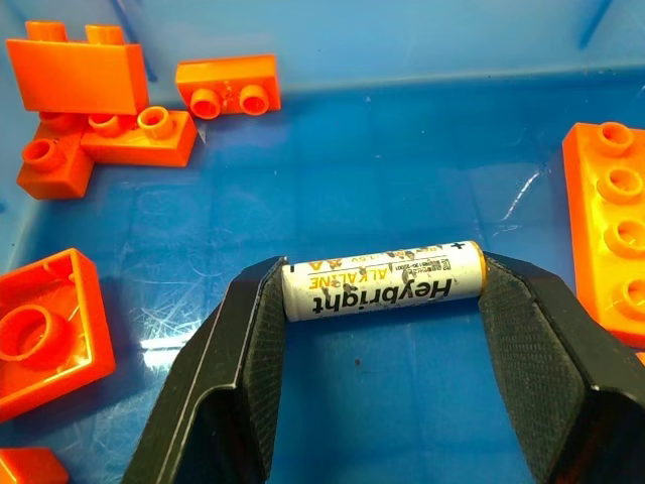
> What is the true length of the battery, not its size in pixels? [cm] Leave out the unit.
4.8
> Set the gripper width for the battery: how wide is it? [cm] Leave out the unit.
1.3
> The battery — depth? [cm] Leave out the unit.
9.5
